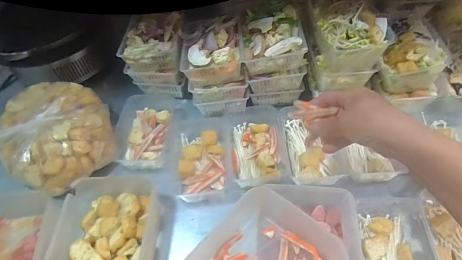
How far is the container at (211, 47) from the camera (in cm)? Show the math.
Endpoints: (213, 18), (212, 85)
Real size ~ 13.5 cm
Size in the image = sqrt((213 - 212)**2 + (85 - 18)**2) = 67 px
Focal length ~ 320 px
Distance = focal length * real size / size in the image = 320 * 13.5 / 67 = 64.5 cm
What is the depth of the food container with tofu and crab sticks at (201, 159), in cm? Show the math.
Endpoints: (199, 119), (203, 200)
Real size ~ 16.0 cm
Size in the image = sqrt((203 - 199)**2 + (200 - 119)**2) = 81 px
Distance = focal length * real size / size in the image = 320 * 16.0 / 81 = 63.2 cm
